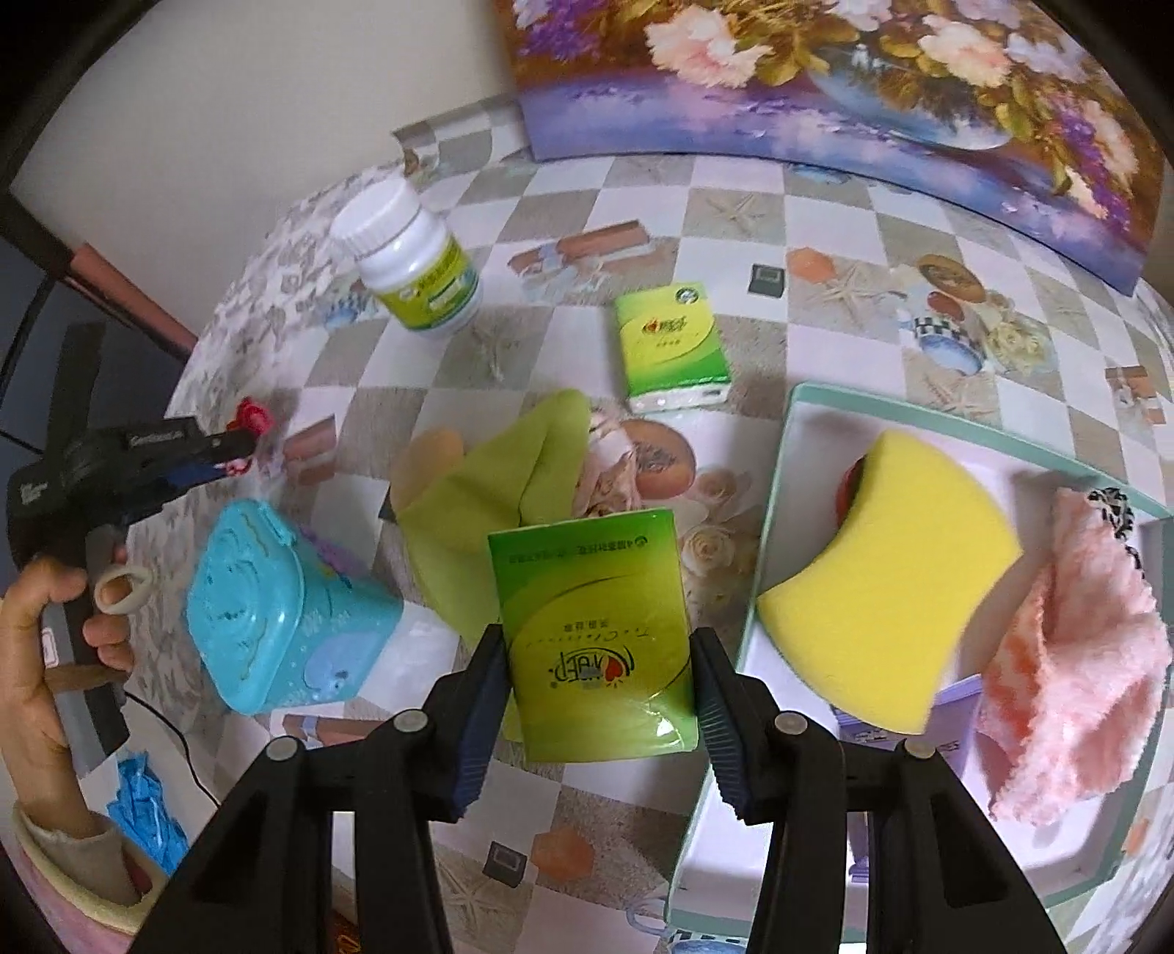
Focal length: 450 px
depth to the yellow sponge ... 5.0 inches
more distant: the blue plastic box or the white pill bottle ... The white pill bottle
the green tissue pack real width ... 1.7 inches
lens-to-white tray distance ... 7.1 inches
farther from camera (the green tissue pack vs the green cloth) ... The green cloth
